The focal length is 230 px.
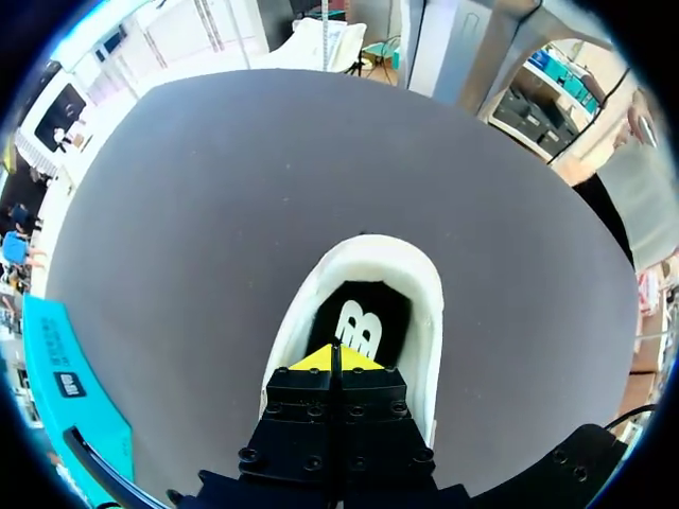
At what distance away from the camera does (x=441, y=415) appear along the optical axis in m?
0.154

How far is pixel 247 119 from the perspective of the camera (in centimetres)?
26.0

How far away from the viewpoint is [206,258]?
204 millimetres

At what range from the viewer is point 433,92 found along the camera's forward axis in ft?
1.474

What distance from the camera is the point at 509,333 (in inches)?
6.74

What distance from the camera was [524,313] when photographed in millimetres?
175

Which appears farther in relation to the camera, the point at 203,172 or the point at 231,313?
the point at 203,172

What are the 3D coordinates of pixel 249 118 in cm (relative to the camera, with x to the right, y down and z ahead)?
(-12.7, -20.5, 26.0)

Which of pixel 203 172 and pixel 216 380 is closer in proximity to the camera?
pixel 216 380

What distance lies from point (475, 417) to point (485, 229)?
197mm

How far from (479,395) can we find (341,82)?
45.2cm

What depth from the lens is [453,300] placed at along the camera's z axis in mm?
184

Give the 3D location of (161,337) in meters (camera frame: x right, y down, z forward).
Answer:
(-0.194, 0.086, 0.181)

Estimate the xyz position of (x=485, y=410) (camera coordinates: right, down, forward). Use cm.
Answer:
(14.9, 15.2, 15.0)

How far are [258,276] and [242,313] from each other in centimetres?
3.8

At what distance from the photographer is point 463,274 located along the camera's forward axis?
0.626 ft

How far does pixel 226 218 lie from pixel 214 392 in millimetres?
179

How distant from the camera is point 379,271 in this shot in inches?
3.17

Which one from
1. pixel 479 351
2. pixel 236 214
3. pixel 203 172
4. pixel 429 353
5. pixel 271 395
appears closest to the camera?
pixel 271 395

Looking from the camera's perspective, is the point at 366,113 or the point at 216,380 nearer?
the point at 216,380

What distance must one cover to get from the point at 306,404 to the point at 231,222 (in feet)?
0.650

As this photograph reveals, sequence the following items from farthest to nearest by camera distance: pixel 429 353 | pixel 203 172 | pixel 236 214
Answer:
pixel 203 172
pixel 236 214
pixel 429 353

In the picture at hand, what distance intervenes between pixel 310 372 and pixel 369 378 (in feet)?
0.076
